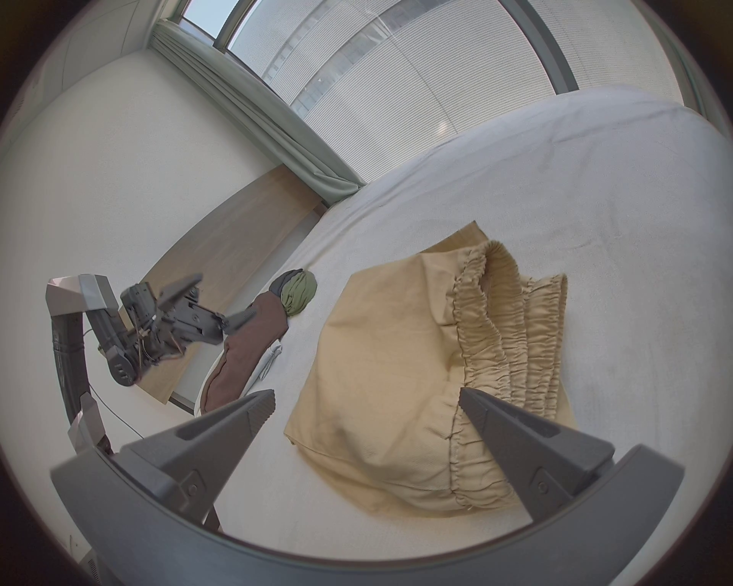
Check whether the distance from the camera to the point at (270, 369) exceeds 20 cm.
yes
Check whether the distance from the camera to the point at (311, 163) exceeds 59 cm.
yes
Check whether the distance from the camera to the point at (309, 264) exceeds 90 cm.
no
